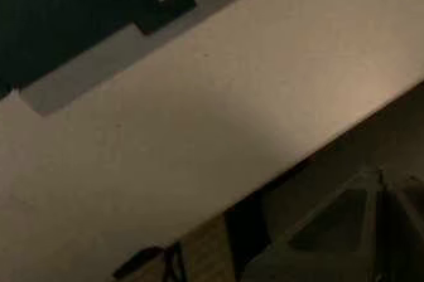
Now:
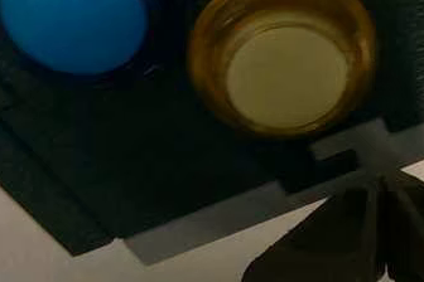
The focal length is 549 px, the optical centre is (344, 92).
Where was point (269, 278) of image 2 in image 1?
on the gripper
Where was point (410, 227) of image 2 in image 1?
on the gripper
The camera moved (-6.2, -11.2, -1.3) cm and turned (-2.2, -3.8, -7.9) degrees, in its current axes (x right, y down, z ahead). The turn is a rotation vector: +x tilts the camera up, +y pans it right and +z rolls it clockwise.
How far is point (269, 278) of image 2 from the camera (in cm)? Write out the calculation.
Same point in image 1: it moves with the camera, so can't triangulate
Estimated depth: about 8.0 cm
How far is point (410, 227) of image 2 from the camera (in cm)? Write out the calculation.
Same point in image 1: it moves with the camera, so can't triangulate
Estimated depth: about 10.2 cm
